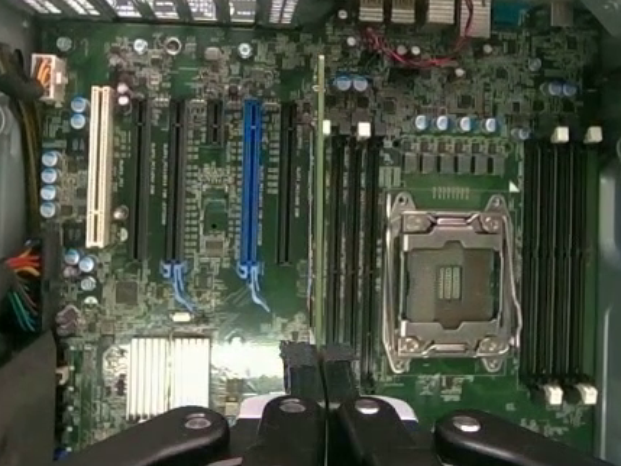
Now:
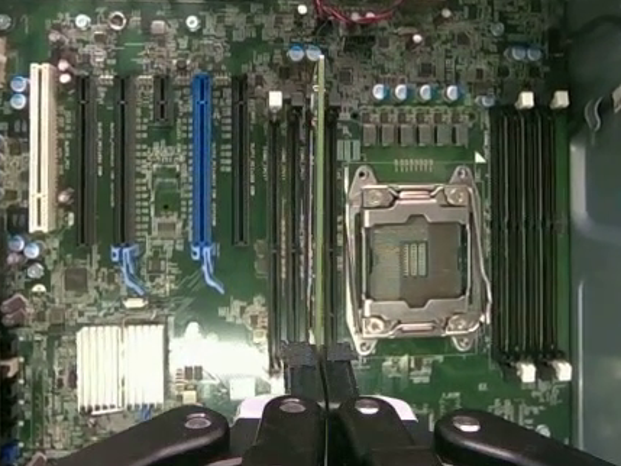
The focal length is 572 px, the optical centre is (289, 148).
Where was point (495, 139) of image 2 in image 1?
[529, 170]
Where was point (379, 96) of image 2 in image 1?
[421, 126]
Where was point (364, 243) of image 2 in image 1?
[402, 266]
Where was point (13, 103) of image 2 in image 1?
[73, 123]
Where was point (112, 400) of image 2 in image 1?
[158, 409]
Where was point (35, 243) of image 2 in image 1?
[89, 257]
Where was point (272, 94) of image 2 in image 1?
[324, 123]
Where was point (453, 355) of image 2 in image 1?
[483, 375]
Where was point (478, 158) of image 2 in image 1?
[512, 188]
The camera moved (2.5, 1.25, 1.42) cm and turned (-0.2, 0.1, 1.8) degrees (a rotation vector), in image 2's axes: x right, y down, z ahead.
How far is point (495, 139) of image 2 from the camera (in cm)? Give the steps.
Same point in image 1: (529, 170)
Lens distortion: small
Without the rotation = (529, 170) rotated by (0.2, -0.1, -1.8) degrees = (528, 160)
Disparity in x = 528 − 495 = 33 px
Pixels from centre = 528 − 289 = 239 px
Depth = (focal length × move right − pixels from centre × move ahead) ÷ disparity = (572 × 2.5 − 239 × 1.42) ÷ 33 = (1430 − 339.38) ÷ 33 = 1090.62 ÷ 33 = 33.0 cm
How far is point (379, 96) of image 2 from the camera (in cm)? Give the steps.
Same point in image 1: (421, 126)
Lens distortion: small
Without the rotation = (421, 126) rotated by (0.2, -0.1, -1.8) degrees = (419, 120)
Disparity in x = 419 − 379 = 40 px
Pixels from centre = 419 − 289 = 130 px
Depth = (focal length × move right − pixels from centre × move ahead) ÷ disparity = (572 × 2.5 − 130 × 1.42) ÷ 40 = (1430 − 184.6) ÷ 40 = 1245.4 ÷ 40 = 31.1 cm
